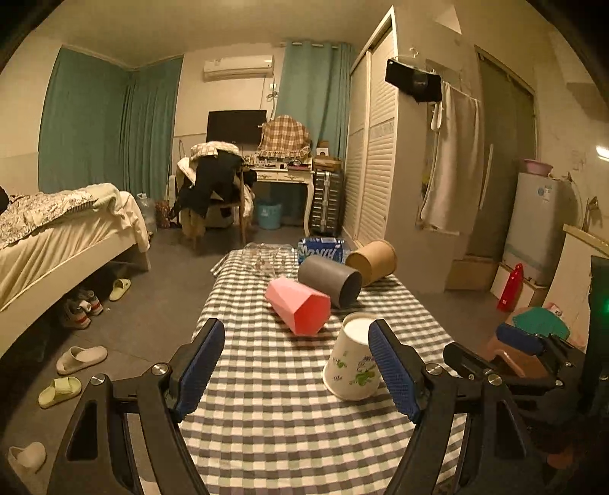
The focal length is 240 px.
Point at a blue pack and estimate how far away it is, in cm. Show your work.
Pixel: (333, 248)
Edges: (297, 250), (348, 249)
Apparent span = sqrt((348 - 297)^2 + (250 - 249)^2) = 51 px
True span: about 11.3 cm
Depth = focal length * true span / apparent span = 240 * 11.3 / 51 = 53.2 cm
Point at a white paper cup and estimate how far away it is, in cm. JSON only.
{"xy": [352, 375], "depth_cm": 21.2}
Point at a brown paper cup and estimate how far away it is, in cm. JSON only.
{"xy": [375, 260], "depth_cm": 44.0}
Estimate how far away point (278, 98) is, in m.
2.326
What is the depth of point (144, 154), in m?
2.583
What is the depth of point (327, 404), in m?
0.215
